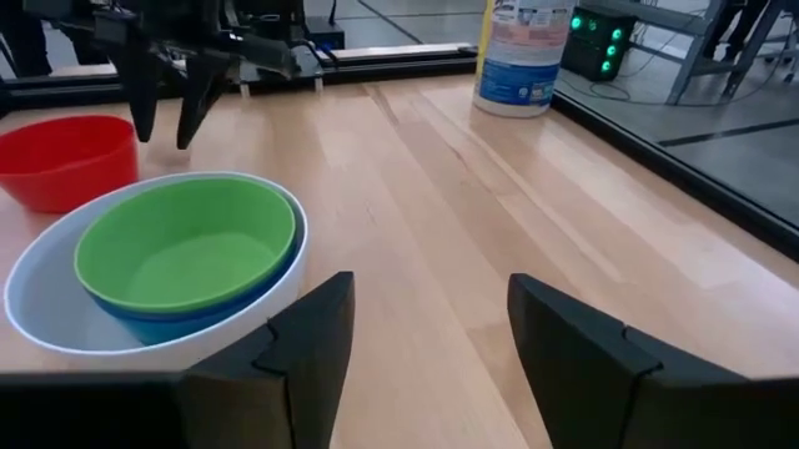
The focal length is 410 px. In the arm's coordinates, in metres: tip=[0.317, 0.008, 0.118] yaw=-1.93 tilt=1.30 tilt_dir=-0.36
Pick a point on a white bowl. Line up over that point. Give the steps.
White bowl: at (54, 312)
Spot straight below the gripper: below the image
Gap right in the image ≈ -0.209 m
Gap up in the image ≈ 0.078 m
Image right, in the arm's axes = (cos(yaw), sin(yaw)) = (cos(-1.93), sin(-1.93)) = (-0.352, -0.936)
Image up, in the arm's axes = (-sin(yaw), cos(yaw)) = (0.936, -0.352)
Move = gap right * image right + gap up * image up = -0.209 * (-0.352, -0.936) + 0.078 * (0.936, -0.352) = (0.147, 0.168) m
Goal = tip + move = (0.317, 0.008) + (0.147, 0.168) = (0.464, 0.176) m
Distance to move = sqrt(0.147^2 + 0.168^2) = 0.223 m
Lined up already (within 0.02 m)? 0.223 >= 0.02, so no
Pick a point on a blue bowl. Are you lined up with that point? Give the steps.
Blue bowl: at (156, 328)
Spot straight below the gripper: below the image
Gap right in the image ≈ -0.138 m
Gap up in the image ≈ 0.060 m
Image right, in the arm's axes = (cos(yaw), sin(yaw)) = (cos(-1.93), sin(-1.93)) = (-0.352, -0.936)
Image up, in the arm's axes = (-sin(yaw), cos(yaw)) = (0.936, -0.352)
Move = gap right * image right + gap up * image up = -0.138 * (-0.352, -0.936) + 0.060 * (0.936, -0.352) = (0.105, 0.108) m
Goal = tip + move = (0.317, 0.008) + (0.105, 0.108) = (0.422, 0.116) m
Distance to move = sqrt(0.105^2 + 0.108^2) = 0.151 m
Lined up (within 0.02 m)? 0.151 >= 0.02, so no
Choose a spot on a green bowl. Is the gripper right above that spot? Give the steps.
Green bowl: at (184, 247)
Spot straight below the gripper: below the image
Gap right in the image ≈ -0.170 m
Gap up in the image ≈ 0.153 m
Image right, in the arm's axes = (cos(yaw), sin(yaw)) = (cos(-1.93), sin(-1.93)) = (-0.352, -0.936)
Image up, in the arm's axes = (-sin(yaw), cos(yaw)) = (0.936, -0.352)
Move = gap right * image right + gap up * image up = -0.170 * (-0.352, -0.936) + 0.153 * (0.936, -0.352) = (0.203, 0.105) m
Goal = tip + move = (0.317, 0.008) + (0.203, 0.105) = (0.520, 0.113) m
Distance to move = sqrt(0.203^2 + 0.105^2) = 0.229 m
Lined up (within 0.02 m)? 0.229 >= 0.02, so no
